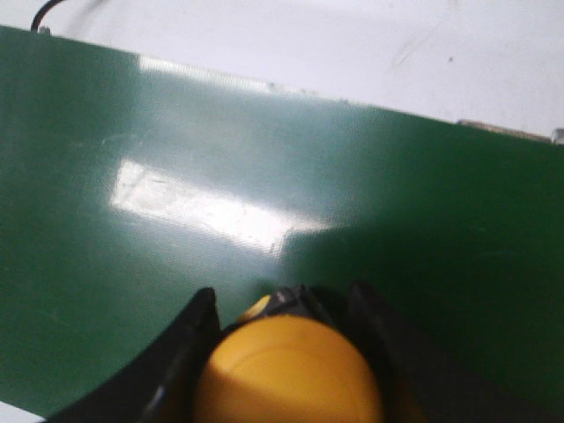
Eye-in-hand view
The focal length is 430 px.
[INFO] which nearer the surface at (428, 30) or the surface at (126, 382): The surface at (126, 382).
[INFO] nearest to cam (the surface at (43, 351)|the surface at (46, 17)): The surface at (43, 351).
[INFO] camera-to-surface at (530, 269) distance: 6.0 inches.
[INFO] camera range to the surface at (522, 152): 6.1 inches.
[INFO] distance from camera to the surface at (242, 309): 6.4 inches.
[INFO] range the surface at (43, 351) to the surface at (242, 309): 3.2 inches.
